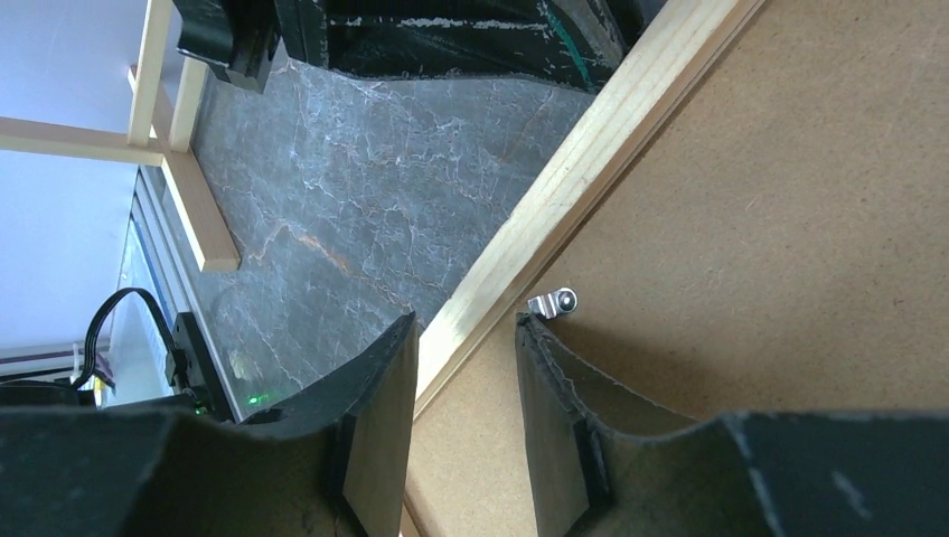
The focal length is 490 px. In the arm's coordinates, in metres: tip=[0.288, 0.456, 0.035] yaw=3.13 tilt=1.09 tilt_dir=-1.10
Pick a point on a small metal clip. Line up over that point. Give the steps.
Small metal clip: pixel (552, 304)
Where the gripper would land: (483, 322)
Gap right in the picture ≈ 0.021 m
Gap up in the picture ≈ 0.006 m
Picture right, in the arm's axes = (cos(yaw), sin(yaw)) = (cos(3.13), sin(3.13)) = (-1.000, 0.012)
Picture up, in the arm's axes = (-sin(yaw), cos(yaw)) = (-0.012, -1.000)
Move = gap right × picture right + gap up × picture up = 0.021 × (-1.000, 0.012) + 0.006 × (-0.012, -1.000) = (-0.021, -0.006) m
Target = tip + move = (0.288, 0.456) + (-0.021, -0.006) = (0.267, 0.450) m
Distance to move = √((-0.021)² + (-0.006)²) = 0.022 m
Lined up before the move (within 0.02 m)? 0.022 ≥ 0.02, so no
